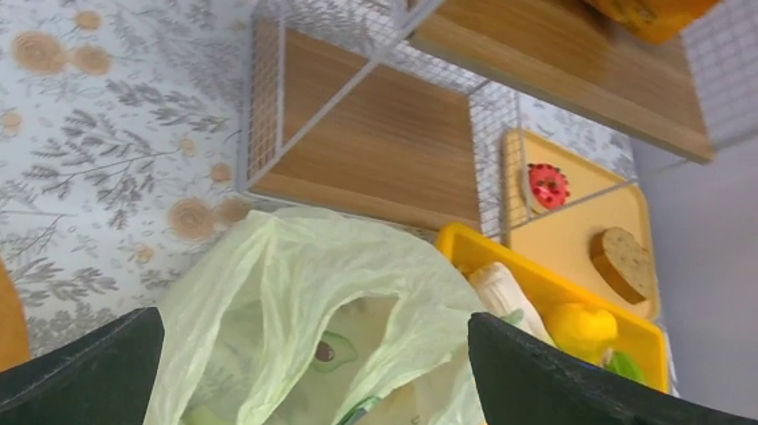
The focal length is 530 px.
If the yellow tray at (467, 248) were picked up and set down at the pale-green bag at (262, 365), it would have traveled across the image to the left.
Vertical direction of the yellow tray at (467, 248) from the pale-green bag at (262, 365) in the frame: up
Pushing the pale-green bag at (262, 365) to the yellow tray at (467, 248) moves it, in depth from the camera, farther
